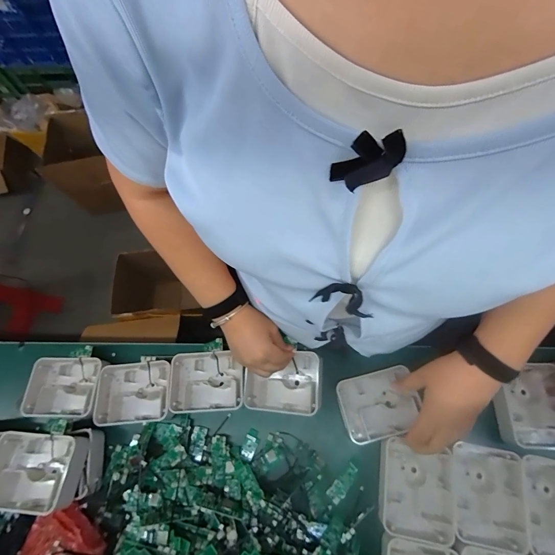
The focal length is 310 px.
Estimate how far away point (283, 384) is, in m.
0.51
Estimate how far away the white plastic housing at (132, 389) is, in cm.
55.8
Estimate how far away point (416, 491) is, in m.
0.46
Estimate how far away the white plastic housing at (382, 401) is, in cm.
52.4
